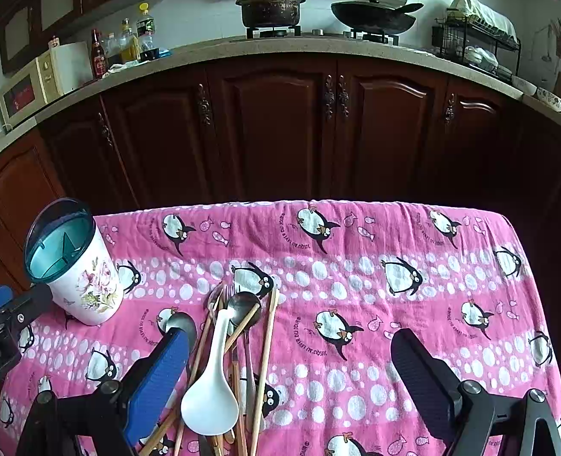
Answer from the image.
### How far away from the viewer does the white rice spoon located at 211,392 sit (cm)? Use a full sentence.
In camera coordinates, the white rice spoon located at 211,392 has a depth of 21.0 cm.

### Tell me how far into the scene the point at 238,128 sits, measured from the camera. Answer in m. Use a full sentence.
The distance from the camera to the point at 238,128 is 0.842 m.

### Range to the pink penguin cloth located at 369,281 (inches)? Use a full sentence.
Along the camera's viewing axis, the pink penguin cloth located at 369,281 is 12.3 in out.

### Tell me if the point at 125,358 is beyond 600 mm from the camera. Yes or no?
no

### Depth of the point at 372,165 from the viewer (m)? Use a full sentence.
Relative to the camera, the point at 372,165 sits at a depth of 0.929 m.

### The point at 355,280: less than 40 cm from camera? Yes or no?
yes

